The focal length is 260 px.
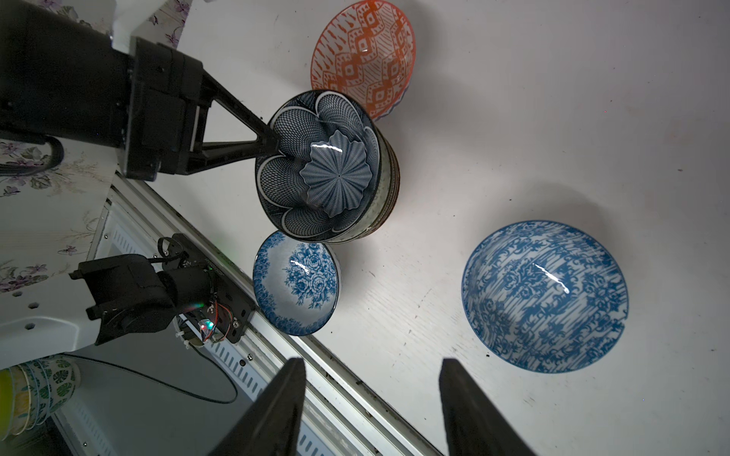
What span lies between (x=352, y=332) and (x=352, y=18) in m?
0.34

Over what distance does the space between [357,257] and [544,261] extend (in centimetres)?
19.9

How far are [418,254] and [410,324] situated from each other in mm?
79

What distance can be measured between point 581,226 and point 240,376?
18.75 inches

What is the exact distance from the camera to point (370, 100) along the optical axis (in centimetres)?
30.9

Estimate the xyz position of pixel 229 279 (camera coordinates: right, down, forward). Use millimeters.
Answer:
(-213, 77, 398)

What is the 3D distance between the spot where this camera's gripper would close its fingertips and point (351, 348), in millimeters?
254

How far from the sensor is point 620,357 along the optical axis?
0.774 feet

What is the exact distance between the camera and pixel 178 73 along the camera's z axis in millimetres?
132

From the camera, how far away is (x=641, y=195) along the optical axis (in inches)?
9.04

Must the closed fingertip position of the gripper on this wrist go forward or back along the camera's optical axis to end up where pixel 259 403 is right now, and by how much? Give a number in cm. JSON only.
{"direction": "back", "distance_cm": 2.3}

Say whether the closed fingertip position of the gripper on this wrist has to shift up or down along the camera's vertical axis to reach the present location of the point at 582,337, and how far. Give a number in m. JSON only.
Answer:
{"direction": "down", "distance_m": 0.036}

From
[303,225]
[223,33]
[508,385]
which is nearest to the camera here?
[303,225]

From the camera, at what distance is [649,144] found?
22.8 centimetres

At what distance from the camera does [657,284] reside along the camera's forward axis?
0.23 metres

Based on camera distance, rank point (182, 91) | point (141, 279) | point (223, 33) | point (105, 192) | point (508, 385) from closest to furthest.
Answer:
point (182, 91), point (508, 385), point (141, 279), point (223, 33), point (105, 192)

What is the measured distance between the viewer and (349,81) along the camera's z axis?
314 millimetres

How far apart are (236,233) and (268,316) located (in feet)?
0.50

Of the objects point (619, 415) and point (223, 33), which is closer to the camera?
point (619, 415)

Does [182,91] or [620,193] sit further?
[620,193]

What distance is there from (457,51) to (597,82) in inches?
5.35

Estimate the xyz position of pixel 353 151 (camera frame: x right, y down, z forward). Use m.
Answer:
(-0.011, -0.064, 0.232)

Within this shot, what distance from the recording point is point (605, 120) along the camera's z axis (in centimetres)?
23.9

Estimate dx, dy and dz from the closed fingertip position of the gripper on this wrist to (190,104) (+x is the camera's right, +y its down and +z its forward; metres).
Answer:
(-0.099, -0.115, 0.049)

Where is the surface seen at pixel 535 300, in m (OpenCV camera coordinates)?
(0.166, 0.068, 0.250)

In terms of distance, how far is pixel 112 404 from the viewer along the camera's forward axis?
0.51 meters

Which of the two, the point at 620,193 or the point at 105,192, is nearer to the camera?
the point at 620,193
